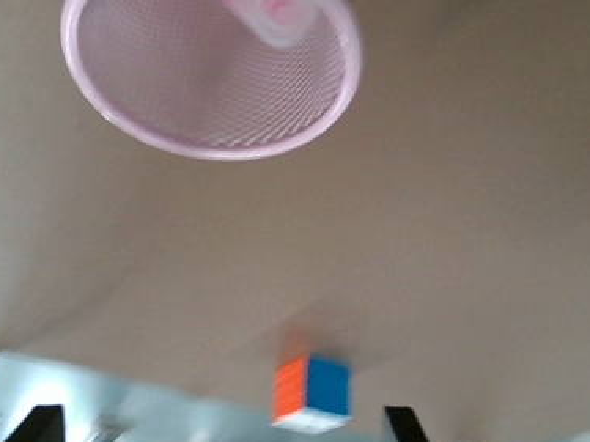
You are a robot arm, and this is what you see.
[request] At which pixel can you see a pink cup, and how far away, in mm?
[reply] (x=214, y=16), 240 millimetres
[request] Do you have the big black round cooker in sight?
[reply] no
